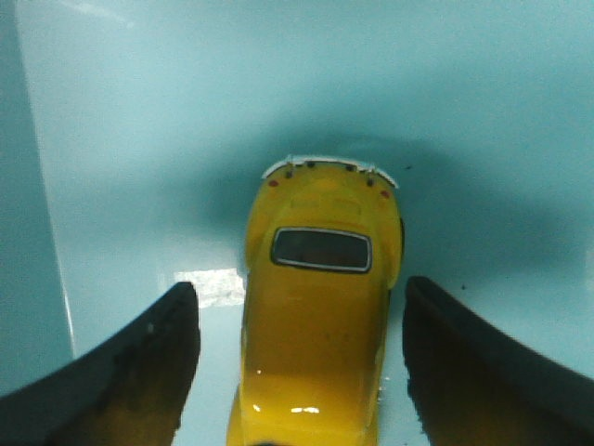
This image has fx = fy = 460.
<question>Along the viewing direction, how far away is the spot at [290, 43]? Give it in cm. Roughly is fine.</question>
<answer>14</answer>
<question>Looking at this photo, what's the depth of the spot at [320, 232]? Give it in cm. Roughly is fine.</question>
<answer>11</answer>
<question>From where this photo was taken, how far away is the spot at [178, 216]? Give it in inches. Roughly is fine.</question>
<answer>6</answer>
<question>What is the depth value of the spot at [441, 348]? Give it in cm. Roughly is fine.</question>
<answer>9</answer>
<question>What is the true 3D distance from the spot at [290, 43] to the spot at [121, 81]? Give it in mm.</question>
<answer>55</answer>
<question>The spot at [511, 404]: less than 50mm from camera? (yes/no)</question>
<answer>no</answer>
